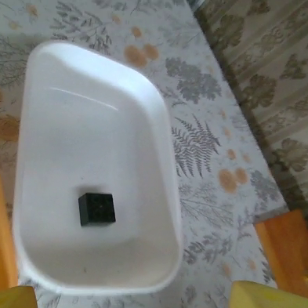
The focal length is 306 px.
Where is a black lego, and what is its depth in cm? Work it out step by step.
Pixel: (97, 208)
Edge pixels: (78, 211), (114, 207)
Size in pixels = sqrt((114 - 78)**2 + (211 - 207)**2) = 36 px
Physical size ~ 3.7 cm
Distance = focal length * physical size / size in pixels = 306 * 3.7 / 36 = 31.5 cm
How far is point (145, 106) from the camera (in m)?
0.373
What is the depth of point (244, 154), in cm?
53.3
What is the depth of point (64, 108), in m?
0.354
